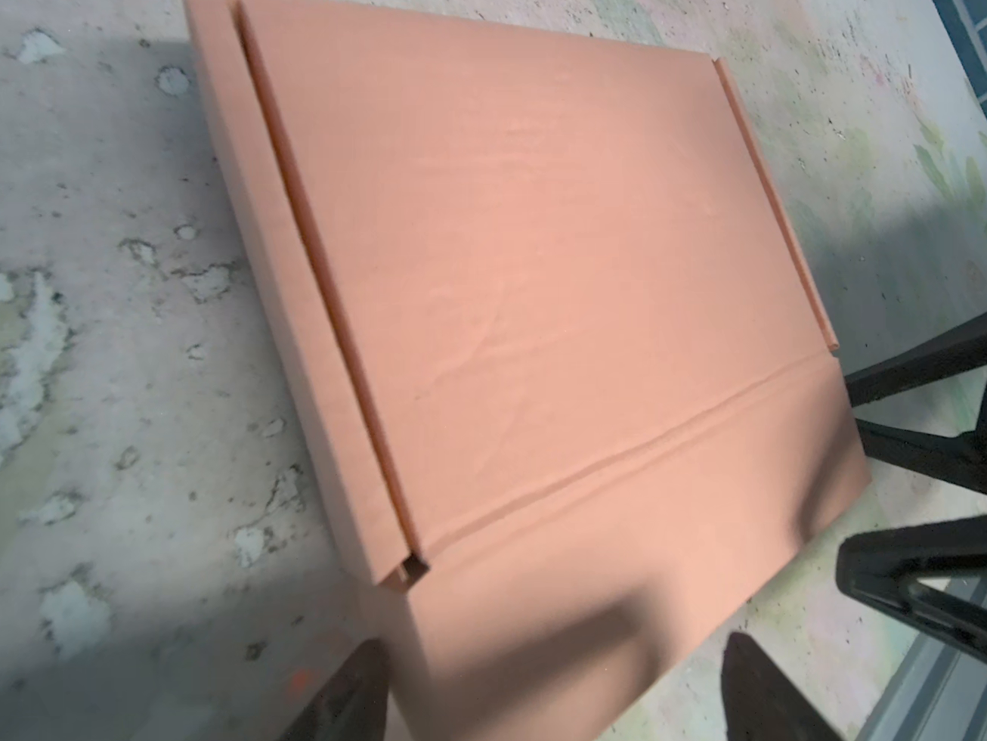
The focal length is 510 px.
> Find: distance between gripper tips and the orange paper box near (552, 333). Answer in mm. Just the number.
59
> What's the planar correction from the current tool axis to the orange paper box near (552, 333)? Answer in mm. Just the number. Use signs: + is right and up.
[1, 44]
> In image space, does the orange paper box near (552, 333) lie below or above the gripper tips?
above
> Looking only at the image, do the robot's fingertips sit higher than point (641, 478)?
no
